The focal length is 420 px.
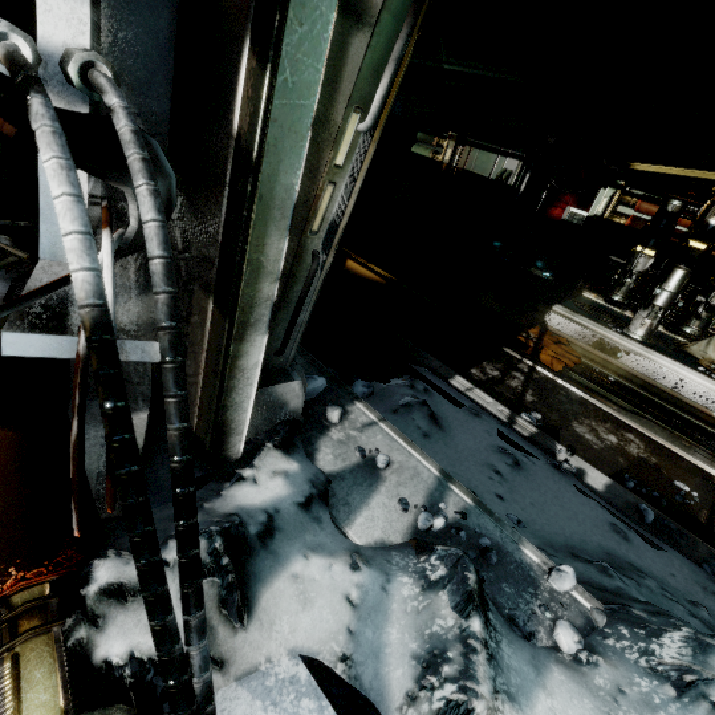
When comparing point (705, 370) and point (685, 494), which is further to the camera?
point (705, 370)

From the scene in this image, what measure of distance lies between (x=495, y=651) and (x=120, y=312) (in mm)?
1482

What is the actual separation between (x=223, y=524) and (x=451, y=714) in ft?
2.77

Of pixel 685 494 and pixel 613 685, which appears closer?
pixel 613 685

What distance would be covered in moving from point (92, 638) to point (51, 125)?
3.67ft

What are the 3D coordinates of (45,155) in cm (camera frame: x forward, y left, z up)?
(74, 53, 34)

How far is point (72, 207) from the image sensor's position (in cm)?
73

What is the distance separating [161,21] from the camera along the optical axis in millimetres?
1412

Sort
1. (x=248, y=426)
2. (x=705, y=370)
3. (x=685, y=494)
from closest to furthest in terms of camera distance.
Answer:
(x=248, y=426) → (x=685, y=494) → (x=705, y=370)

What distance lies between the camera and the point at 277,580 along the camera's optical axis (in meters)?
1.39

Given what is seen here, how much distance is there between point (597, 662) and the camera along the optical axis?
145cm

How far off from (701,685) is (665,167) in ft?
25.1

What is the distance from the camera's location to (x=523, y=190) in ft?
30.6

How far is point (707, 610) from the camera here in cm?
226

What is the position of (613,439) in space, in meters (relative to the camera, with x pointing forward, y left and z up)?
(4.21, -2.58, -0.83)

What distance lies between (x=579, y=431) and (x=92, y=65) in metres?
4.44

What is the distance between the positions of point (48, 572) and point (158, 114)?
1.49m

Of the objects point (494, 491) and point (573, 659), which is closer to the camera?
point (573, 659)

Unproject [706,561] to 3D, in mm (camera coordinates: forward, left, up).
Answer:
(2828, -2382, -1399)

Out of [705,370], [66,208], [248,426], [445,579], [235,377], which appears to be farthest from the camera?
[705,370]

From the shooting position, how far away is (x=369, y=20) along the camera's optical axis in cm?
118

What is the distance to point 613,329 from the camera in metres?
6.45

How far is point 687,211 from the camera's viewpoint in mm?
7062
